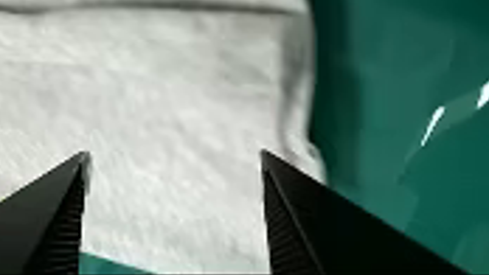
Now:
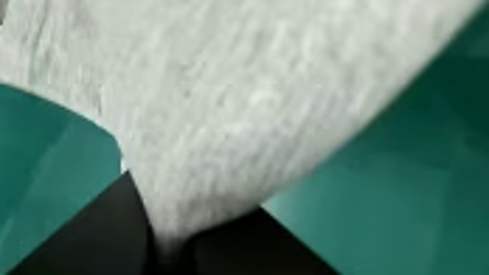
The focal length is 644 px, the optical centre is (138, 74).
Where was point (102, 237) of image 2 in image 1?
on the gripper
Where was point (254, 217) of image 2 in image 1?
on the gripper
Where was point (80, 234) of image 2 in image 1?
on the gripper
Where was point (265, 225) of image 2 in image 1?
on the gripper
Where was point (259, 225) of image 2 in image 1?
on the gripper
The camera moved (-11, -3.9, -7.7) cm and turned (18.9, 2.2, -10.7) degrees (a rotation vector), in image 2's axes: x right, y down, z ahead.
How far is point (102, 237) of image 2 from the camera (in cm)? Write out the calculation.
Same point in image 1: it moves with the camera, so can't triangulate
Estimated depth ≈ 11.6 cm
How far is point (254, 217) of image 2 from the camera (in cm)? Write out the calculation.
Same point in image 1: it moves with the camera, so can't triangulate
Estimated depth ≈ 12.4 cm
